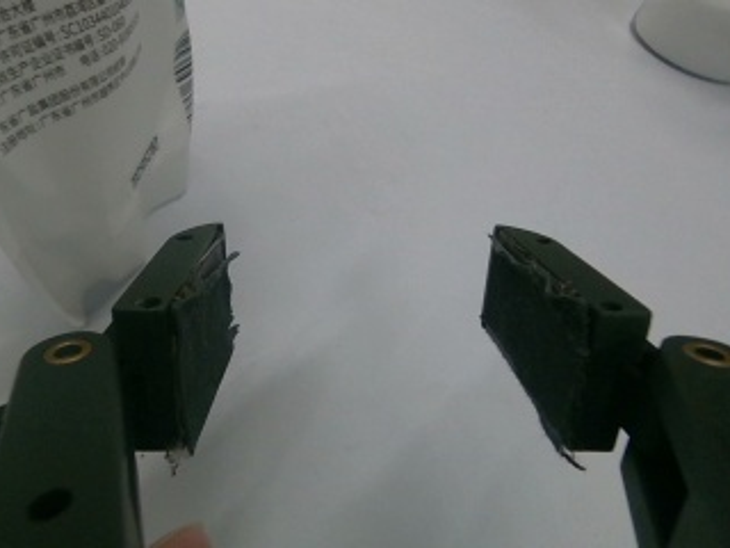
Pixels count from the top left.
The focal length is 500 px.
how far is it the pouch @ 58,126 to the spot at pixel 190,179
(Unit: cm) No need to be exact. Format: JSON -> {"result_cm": 7}
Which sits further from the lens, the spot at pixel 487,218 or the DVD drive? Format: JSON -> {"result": null}
